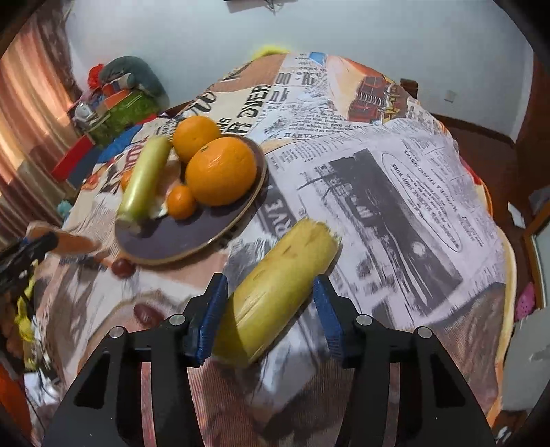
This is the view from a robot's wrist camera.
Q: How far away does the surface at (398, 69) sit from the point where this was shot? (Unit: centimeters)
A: Close to 88.5 centimeters.
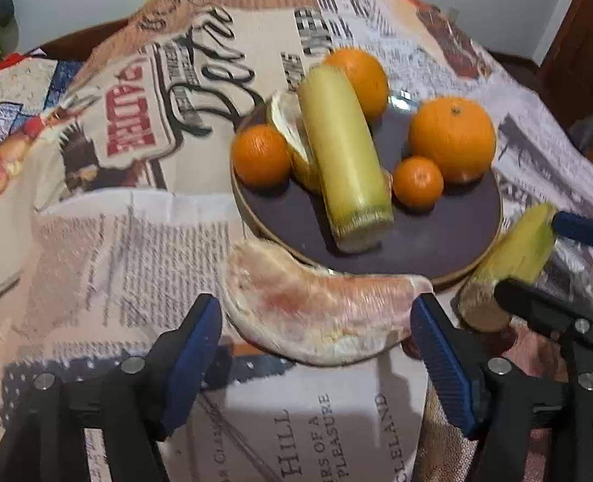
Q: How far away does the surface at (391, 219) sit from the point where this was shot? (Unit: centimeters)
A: Close to 16.6 centimeters.
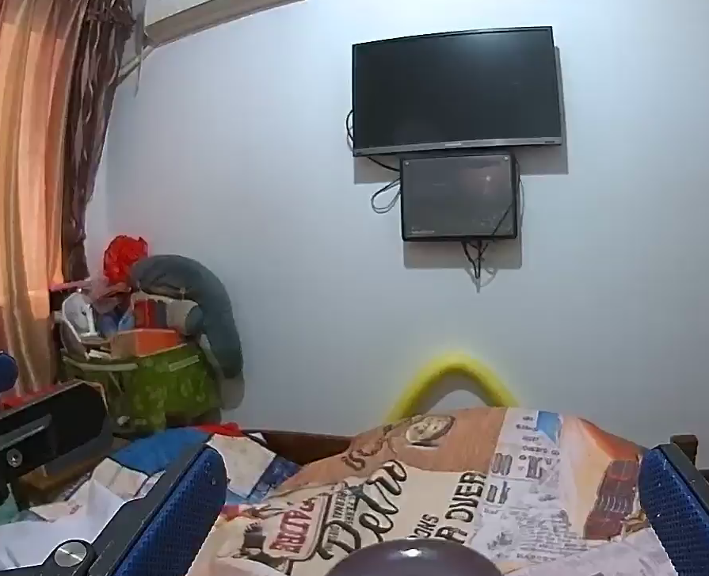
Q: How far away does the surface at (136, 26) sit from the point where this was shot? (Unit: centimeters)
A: Close to 213.2 centimeters.
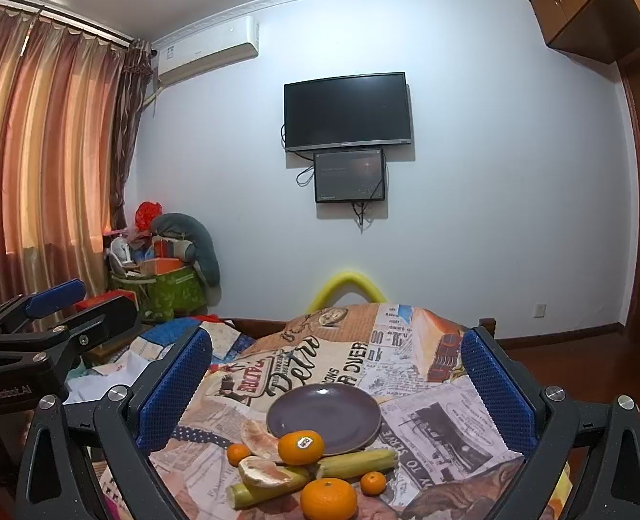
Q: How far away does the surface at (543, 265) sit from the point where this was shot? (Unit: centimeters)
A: Close to 146.3 centimeters.
